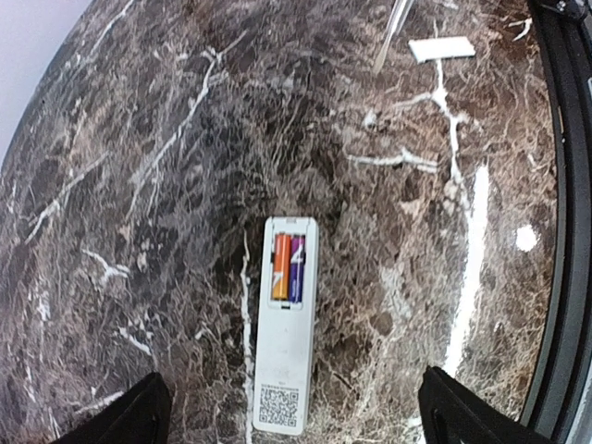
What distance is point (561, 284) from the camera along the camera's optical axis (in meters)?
0.18

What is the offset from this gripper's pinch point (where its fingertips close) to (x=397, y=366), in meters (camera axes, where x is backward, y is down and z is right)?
(-0.102, 0.045, 0.072)

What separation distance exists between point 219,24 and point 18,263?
0.38m

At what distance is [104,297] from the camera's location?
0.26m

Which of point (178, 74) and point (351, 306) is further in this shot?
point (178, 74)

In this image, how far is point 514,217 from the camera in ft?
0.65

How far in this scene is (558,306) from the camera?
17.4 centimetres

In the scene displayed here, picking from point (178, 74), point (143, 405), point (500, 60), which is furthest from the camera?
point (178, 74)

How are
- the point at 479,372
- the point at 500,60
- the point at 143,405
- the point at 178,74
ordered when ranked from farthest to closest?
1. the point at 178,74
2. the point at 500,60
3. the point at 479,372
4. the point at 143,405

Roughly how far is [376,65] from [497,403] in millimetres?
293

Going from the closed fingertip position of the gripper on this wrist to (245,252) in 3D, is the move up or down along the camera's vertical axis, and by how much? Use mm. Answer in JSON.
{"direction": "up", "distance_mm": 32}

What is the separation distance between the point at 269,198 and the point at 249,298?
0.253ft

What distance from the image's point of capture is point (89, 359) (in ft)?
0.81

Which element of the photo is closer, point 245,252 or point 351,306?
point 351,306

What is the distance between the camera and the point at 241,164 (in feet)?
0.84

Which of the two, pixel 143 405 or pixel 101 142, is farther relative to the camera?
pixel 101 142

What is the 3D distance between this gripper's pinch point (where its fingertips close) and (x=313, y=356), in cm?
12.3

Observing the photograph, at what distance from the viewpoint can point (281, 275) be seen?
0.681 feet

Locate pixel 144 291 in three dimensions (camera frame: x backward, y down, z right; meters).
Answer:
(-0.248, 0.059, -0.123)

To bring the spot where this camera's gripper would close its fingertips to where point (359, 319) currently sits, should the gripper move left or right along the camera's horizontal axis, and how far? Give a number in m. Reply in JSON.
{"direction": "right", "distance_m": 0.046}

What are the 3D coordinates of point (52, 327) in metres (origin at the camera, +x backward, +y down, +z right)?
(-0.264, 0.113, -0.255)

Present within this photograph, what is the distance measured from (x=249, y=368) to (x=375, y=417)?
0.322 feet

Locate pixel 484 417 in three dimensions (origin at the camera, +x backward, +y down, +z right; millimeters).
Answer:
(-57, 47, 48)

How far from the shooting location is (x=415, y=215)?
21.6 cm

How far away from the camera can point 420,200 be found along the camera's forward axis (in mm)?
218

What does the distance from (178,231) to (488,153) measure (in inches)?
10.30

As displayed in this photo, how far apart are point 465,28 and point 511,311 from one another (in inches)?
10.50
